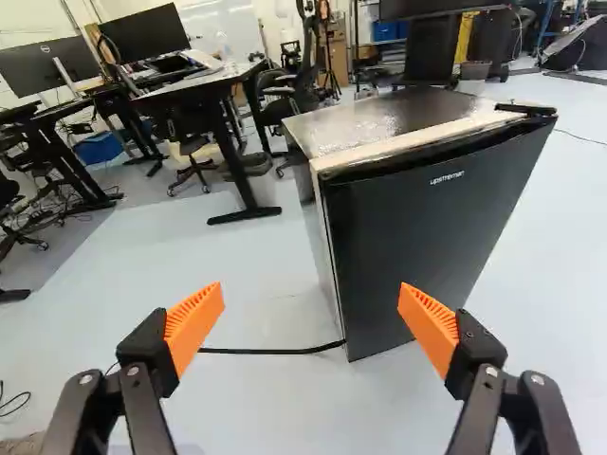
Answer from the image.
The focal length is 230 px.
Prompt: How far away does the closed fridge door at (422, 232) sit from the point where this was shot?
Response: Somewhere near 0.49 m.

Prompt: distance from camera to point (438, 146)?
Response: It's 0.39 m away.

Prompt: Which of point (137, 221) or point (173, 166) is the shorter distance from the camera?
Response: Point (137, 221) is the nearer one.

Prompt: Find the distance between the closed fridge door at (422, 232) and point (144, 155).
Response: Just about 4.18 m.

